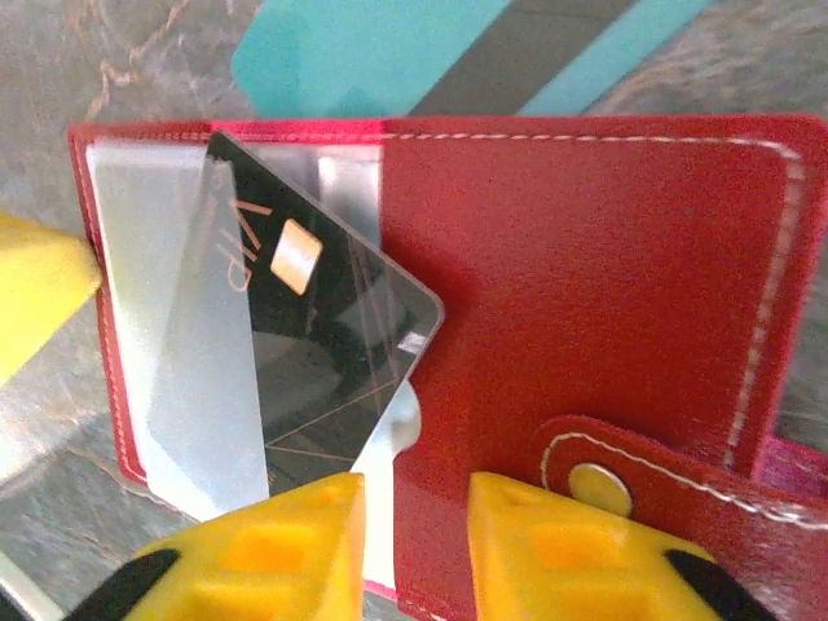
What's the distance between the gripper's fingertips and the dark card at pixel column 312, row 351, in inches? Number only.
1.3
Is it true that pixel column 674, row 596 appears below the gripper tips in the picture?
yes
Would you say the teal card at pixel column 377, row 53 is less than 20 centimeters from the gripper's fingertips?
yes
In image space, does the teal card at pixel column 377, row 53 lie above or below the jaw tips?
above
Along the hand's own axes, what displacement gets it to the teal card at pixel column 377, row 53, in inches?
left by 0.3, up by 2.9, forward by 1.0
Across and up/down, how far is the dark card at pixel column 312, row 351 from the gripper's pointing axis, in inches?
left by 0.8, up by 1.0
